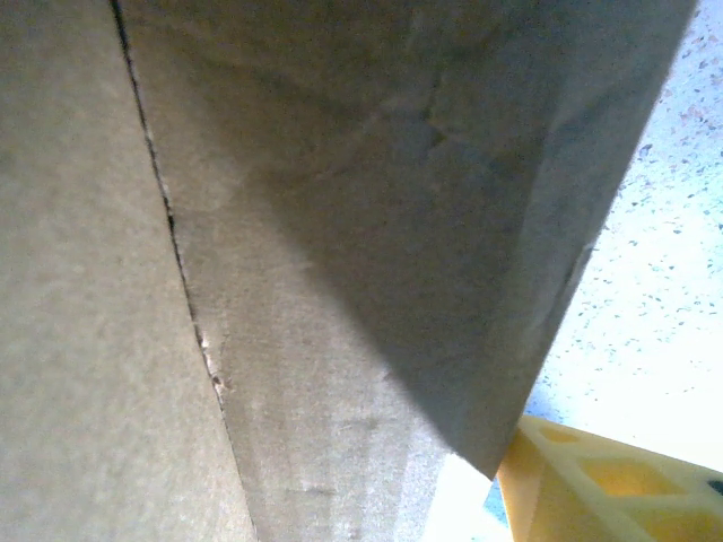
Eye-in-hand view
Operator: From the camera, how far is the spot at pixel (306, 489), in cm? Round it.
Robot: About 9 cm.
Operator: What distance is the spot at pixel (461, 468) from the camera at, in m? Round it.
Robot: About 0.09 m.
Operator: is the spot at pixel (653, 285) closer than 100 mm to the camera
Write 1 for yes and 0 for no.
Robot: 0
